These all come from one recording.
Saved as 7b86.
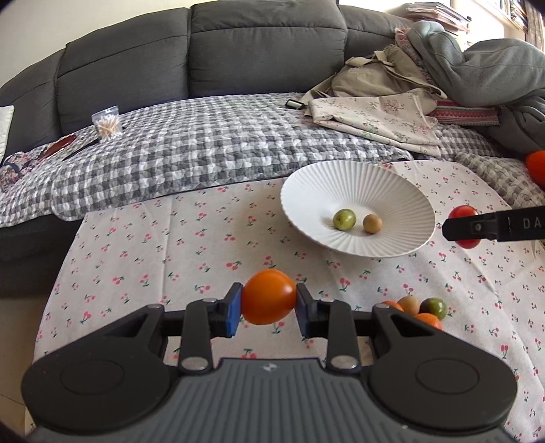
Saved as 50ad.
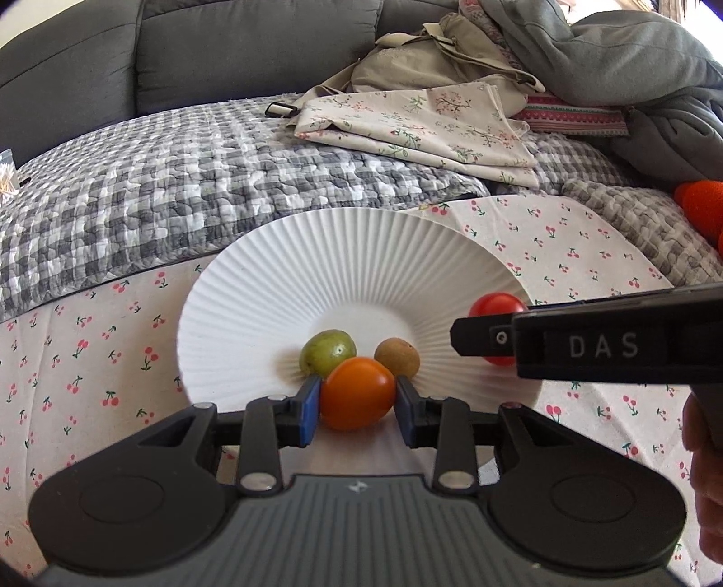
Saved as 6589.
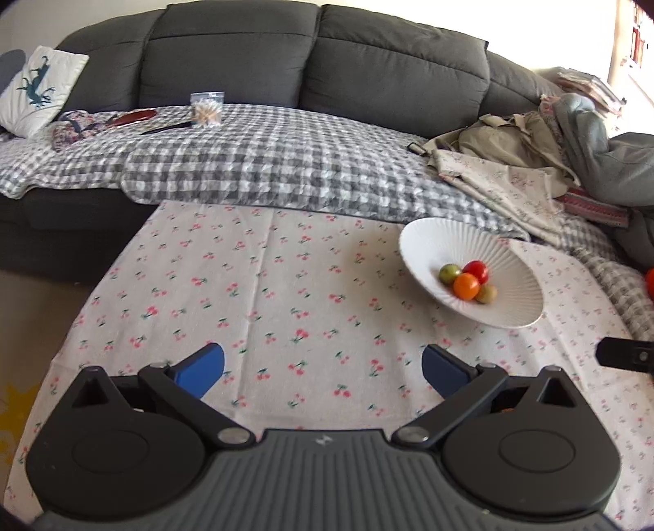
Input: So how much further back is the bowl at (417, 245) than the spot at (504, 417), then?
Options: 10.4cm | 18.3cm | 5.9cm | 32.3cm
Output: 32.3cm
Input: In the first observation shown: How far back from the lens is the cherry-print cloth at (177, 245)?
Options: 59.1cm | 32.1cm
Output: 32.1cm
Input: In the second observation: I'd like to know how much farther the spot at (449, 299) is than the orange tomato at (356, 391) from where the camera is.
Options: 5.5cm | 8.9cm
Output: 8.9cm
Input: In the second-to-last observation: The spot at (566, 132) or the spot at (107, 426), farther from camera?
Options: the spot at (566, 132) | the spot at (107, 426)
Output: the spot at (566, 132)
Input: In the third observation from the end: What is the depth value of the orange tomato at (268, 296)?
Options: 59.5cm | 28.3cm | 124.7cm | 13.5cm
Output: 13.5cm
